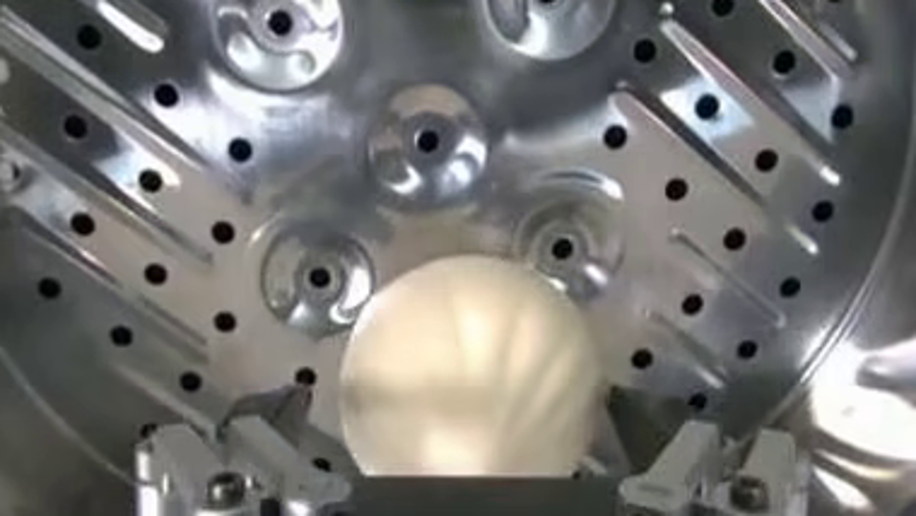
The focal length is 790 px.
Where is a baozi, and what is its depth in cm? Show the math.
Position in the image: (468, 362)
Endpoints: (341, 366), (599, 366)
Size in pixels = 599 - 341 = 258 px
True size ≈ 7.9 cm
Distance from the camera = focal length * true size / size in pixels = 790 * 7.9 / 258 = 24.2 cm
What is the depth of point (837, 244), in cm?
23.5
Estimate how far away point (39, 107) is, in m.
0.215
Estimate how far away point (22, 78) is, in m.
0.212
